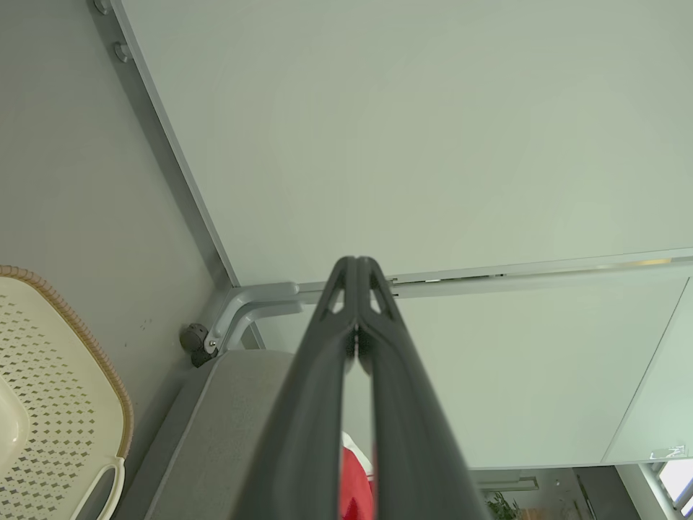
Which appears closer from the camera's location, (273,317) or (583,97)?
(583,97)

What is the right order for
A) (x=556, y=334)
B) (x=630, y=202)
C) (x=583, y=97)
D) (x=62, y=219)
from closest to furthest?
1. (x=62, y=219)
2. (x=583, y=97)
3. (x=630, y=202)
4. (x=556, y=334)

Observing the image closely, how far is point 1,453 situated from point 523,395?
4.096ft

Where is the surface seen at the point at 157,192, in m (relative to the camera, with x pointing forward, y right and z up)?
(0.764, -0.415, 0.149)

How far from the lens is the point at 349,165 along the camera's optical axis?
73.2 centimetres

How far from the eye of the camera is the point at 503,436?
128.5 cm

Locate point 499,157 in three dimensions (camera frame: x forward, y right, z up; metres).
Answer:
(0.695, 0.304, 0.204)

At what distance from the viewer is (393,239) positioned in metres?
0.834

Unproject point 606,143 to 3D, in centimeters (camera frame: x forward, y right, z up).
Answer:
(65.8, 49.8, 22.4)

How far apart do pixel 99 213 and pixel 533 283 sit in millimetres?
949

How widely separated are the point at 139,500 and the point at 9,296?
0.386 m

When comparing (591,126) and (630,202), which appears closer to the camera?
(591,126)

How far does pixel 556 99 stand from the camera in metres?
0.619

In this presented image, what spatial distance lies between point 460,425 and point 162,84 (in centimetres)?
128.6

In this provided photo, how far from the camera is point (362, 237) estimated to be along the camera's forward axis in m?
0.835

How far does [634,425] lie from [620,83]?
1.193 m

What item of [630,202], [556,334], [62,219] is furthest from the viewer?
[556,334]

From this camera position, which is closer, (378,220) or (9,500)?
(9,500)

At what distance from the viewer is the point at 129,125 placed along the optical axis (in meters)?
0.694

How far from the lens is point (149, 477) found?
574mm

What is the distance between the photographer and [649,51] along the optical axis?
1.829 ft

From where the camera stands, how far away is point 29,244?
489 millimetres

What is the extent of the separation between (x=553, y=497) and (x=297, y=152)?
489.7 centimetres
